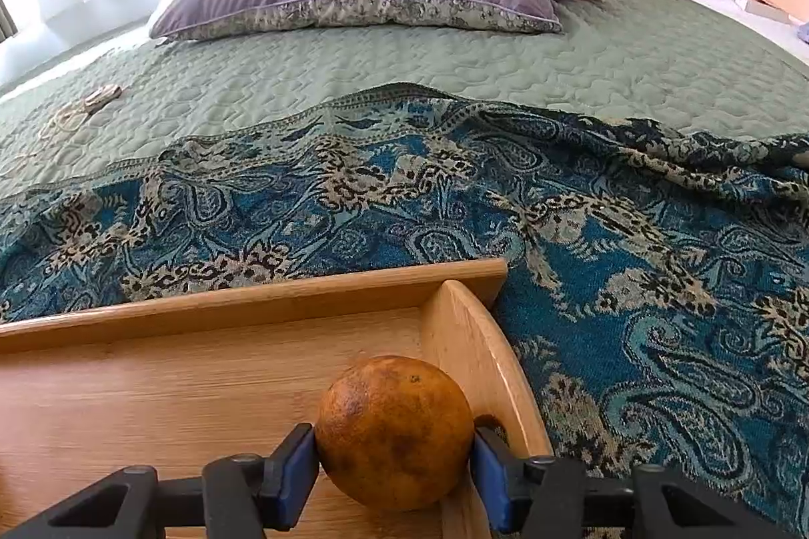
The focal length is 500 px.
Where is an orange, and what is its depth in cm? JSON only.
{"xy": [395, 432], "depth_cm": 12.0}
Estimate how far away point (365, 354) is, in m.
0.216
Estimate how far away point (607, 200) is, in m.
0.283
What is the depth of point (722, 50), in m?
0.490
